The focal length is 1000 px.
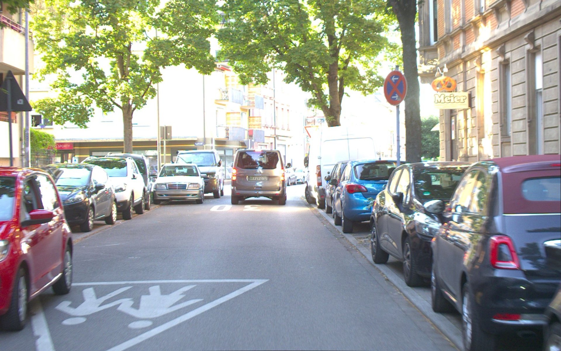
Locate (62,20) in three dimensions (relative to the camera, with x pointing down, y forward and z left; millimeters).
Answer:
(-5829, 38927, 8423)

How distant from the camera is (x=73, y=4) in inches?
1520

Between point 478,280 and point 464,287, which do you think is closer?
point 478,280

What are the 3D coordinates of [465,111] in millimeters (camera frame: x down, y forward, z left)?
(-1821, 30597, -5697)

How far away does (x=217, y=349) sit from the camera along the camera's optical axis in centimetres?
811

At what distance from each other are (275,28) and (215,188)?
8.81 meters

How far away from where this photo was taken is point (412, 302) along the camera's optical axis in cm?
1098

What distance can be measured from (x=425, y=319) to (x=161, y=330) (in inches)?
102

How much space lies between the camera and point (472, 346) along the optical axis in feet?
23.9

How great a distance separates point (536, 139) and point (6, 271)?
1790 centimetres

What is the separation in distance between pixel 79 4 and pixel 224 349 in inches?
1279

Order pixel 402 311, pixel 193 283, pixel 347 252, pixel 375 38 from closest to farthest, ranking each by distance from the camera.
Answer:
1. pixel 402 311
2. pixel 193 283
3. pixel 347 252
4. pixel 375 38

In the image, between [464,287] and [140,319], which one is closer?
[464,287]

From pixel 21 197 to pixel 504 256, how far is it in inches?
214

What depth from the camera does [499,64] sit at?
2804 cm

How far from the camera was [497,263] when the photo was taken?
23.0 feet

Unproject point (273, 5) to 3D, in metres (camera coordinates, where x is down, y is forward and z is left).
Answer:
(-5.42, 32.88, 0.17)

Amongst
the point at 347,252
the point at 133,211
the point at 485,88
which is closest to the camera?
the point at 347,252

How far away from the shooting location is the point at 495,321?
6.88 meters

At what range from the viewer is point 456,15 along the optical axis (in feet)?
112

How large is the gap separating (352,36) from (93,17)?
34.0ft

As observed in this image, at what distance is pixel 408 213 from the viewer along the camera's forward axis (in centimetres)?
1207

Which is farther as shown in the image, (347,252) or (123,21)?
(123,21)
